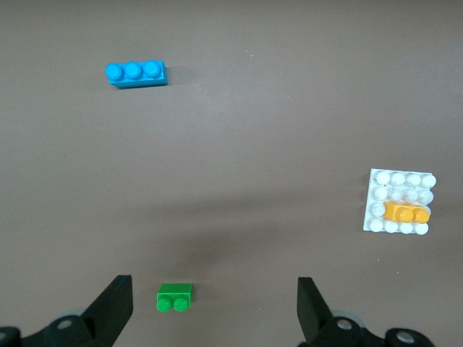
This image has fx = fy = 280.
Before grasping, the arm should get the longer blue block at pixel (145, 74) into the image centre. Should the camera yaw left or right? Left.
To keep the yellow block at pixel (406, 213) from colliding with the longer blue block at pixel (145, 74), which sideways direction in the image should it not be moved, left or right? Left.
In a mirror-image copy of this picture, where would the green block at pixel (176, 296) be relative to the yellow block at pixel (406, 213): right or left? Right.
